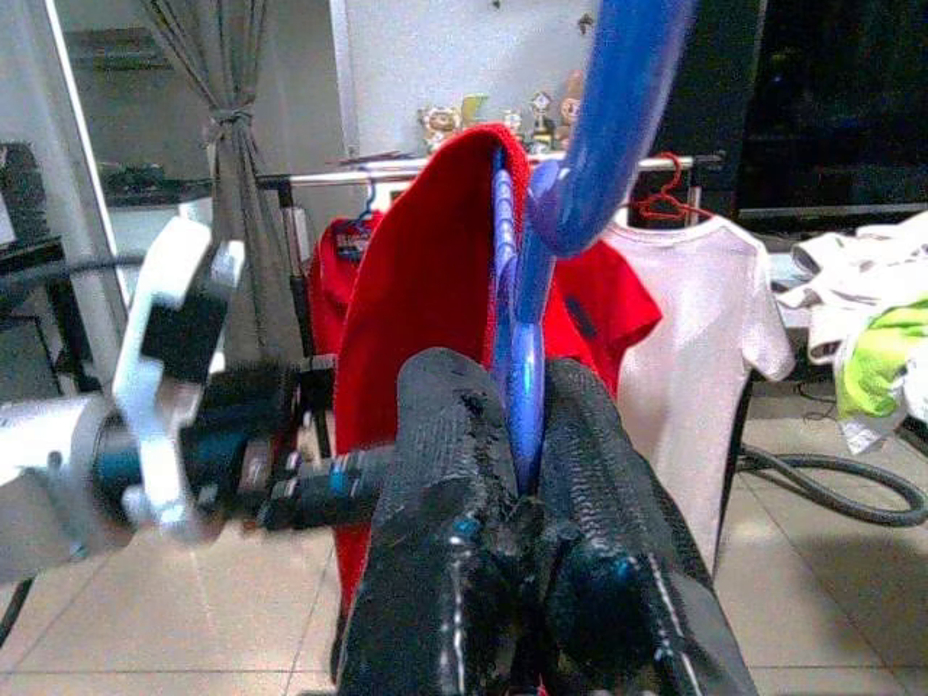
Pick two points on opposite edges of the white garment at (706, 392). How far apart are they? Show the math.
Real span ≈ 56.1 cm
Edges: (692, 227), (718, 524)
Span in pixels = sqrt((718 - 692)^2 + (524 - 227)^2) = 298 px
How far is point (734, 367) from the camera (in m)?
0.974
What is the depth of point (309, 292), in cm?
105.5
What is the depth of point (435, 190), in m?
0.202
